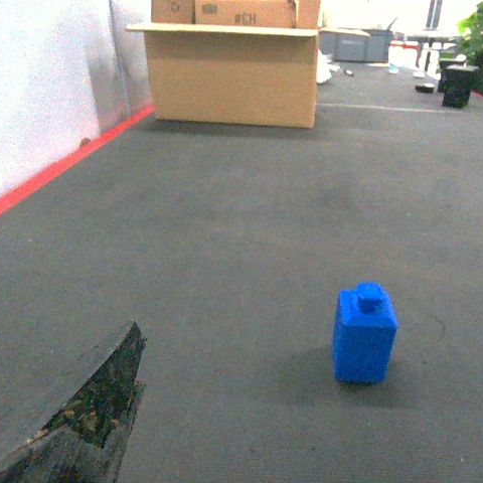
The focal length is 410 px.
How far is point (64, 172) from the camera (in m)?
0.800
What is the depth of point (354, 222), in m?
0.652
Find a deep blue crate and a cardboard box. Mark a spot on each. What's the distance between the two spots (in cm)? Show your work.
Deep blue crate: pixel (366, 326), depth ≈ 33.2 cm
Cardboard box: pixel (279, 14), depth ≈ 102.5 cm
Difference across the image ≈ 66.7 cm
Depth difference = 102.5 − 33.2 = 69.3 cm
Distance = √(difference across the image² + depth difference²) = √(66.7² + 69.3²) = 96.2 cm
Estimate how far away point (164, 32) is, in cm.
103.8
